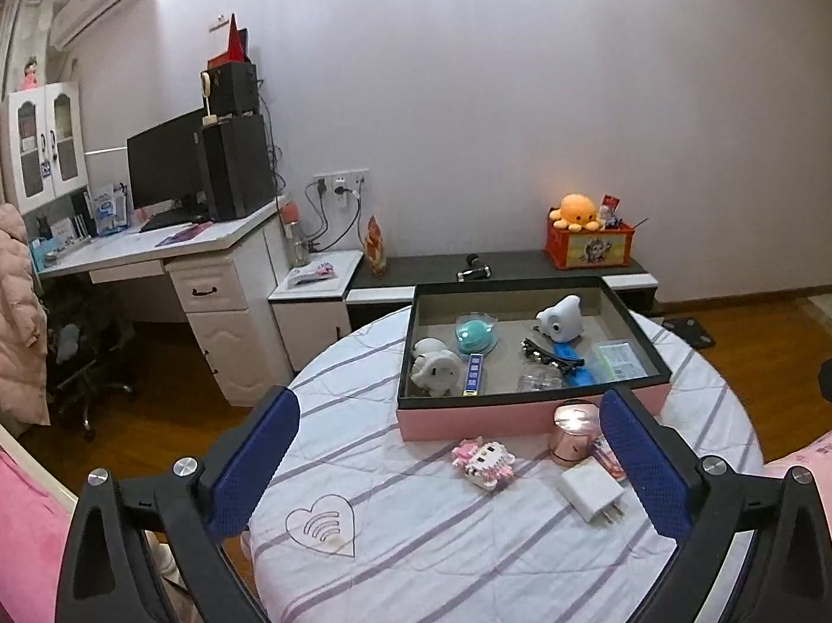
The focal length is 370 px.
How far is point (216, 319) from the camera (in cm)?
109.8
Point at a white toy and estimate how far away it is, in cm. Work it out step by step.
Position in the image: (561, 322)
Edges: (543, 333), (580, 312)
Apparent size = √((580 - 543)² + (333 - 312)²) = 43 px
True size ≈ 5.6 cm
Distance from the camera = focal length · true size / apparent size = 370 · 5.6 / 43 = 48.2 cm
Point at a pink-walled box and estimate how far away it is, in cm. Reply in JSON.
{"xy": [499, 410], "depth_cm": 32.6}
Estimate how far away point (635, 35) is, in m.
1.15
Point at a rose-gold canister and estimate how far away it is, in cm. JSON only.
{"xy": [574, 418], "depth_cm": 29.9}
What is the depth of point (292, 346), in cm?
134.1
